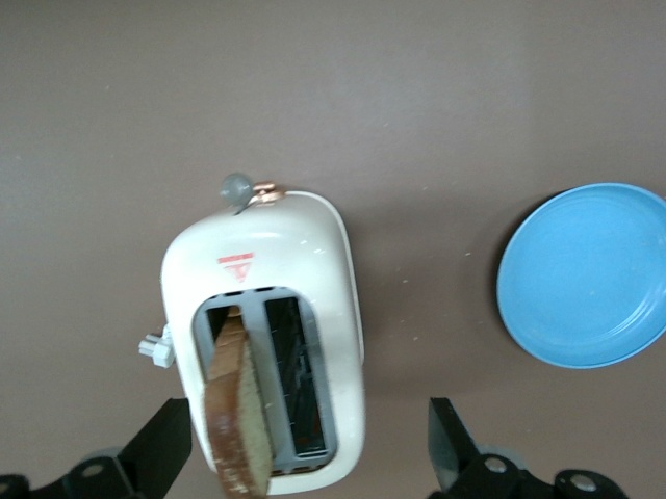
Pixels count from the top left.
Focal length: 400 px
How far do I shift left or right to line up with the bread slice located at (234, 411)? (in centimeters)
left 4.9 centimeters

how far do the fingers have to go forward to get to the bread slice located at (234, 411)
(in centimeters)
about 6.7 centimeters

